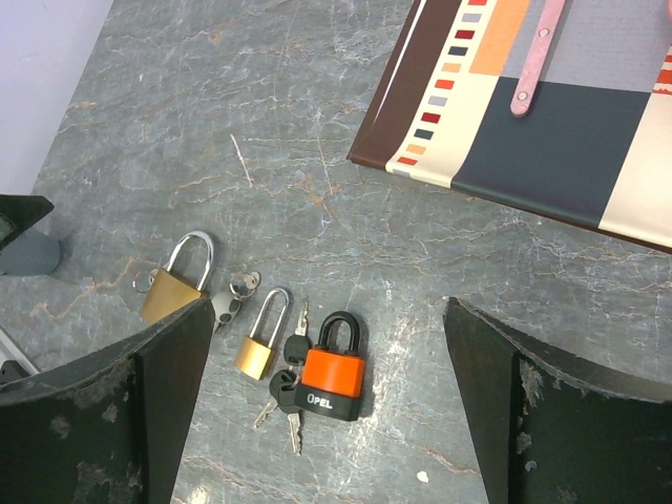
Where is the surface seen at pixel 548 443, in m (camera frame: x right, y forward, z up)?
(0.042, 0.080, -0.037)

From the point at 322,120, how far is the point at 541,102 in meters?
0.174

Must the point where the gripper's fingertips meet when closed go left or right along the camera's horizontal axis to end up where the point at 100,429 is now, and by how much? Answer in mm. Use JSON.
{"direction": "left", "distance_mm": 43}

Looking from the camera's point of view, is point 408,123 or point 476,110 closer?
point 476,110

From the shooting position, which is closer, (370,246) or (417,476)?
(417,476)

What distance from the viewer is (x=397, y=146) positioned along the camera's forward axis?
1.028 ft

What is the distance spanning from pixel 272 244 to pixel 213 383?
13.2 centimetres

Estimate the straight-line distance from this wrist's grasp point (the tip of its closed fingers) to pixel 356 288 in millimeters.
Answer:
164

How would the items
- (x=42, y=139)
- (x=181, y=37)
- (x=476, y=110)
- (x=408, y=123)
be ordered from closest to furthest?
1. (x=476, y=110)
2. (x=408, y=123)
3. (x=181, y=37)
4. (x=42, y=139)

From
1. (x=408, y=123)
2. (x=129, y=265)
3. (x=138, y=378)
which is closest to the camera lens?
(x=138, y=378)

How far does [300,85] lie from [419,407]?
0.968ft

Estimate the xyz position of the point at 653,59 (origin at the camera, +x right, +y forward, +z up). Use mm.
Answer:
(195, 248, 118)

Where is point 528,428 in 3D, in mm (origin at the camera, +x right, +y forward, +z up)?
(42, 87, -38)

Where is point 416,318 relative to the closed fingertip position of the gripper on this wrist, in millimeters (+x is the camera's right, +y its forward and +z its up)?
(59, 136, -25)

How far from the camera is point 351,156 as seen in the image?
32.6cm

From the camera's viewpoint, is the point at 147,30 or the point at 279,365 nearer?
the point at 279,365

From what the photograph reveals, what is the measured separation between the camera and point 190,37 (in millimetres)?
482

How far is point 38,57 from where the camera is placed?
1.976 feet

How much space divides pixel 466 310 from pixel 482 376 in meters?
0.022

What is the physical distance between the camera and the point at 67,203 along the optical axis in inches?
20.97

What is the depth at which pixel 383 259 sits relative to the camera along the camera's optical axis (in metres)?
0.306

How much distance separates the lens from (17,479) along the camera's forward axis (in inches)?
2.37

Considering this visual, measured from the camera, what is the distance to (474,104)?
0.296 metres

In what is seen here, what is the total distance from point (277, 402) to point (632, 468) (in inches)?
11.00

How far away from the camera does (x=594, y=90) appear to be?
0.260 metres

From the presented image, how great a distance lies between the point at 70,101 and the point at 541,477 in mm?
711

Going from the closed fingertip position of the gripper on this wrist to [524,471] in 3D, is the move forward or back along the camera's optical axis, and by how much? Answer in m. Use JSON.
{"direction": "back", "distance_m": 0.059}
